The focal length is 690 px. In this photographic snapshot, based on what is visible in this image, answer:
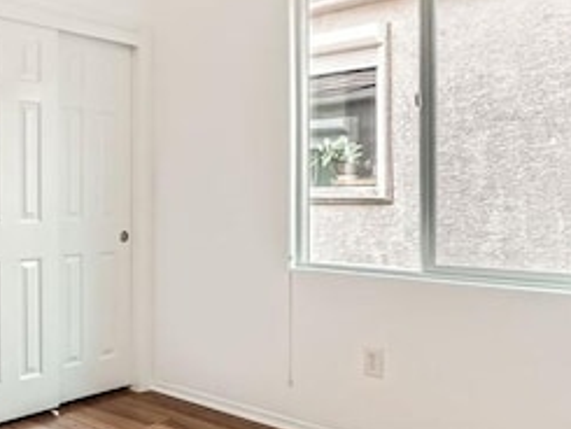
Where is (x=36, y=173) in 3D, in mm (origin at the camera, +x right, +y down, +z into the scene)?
(-1214, -198, 3186)

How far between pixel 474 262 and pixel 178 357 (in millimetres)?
1594

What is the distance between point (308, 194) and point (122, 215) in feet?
3.38

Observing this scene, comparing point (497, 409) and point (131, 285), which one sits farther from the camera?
point (131, 285)

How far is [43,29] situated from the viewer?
3.16 metres

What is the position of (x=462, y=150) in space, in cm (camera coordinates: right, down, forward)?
(65, -26, 294)

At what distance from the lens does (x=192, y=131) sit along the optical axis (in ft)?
11.8

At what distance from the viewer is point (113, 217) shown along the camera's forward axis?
3623mm

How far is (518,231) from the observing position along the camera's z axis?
2854 mm

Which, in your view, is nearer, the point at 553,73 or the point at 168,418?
the point at 553,73

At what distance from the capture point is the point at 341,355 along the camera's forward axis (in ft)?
10.4

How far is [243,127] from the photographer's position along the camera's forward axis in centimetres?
342

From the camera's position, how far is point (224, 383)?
3524mm

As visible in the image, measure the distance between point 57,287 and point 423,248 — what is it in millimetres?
1711

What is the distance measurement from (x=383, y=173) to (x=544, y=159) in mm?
626

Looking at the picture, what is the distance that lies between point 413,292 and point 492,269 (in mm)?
300

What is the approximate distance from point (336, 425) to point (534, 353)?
35.0 inches

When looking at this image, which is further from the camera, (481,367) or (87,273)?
(87,273)

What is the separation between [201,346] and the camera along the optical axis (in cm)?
360

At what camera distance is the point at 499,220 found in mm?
2887

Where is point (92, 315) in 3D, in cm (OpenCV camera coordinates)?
(-102, 54, 353)
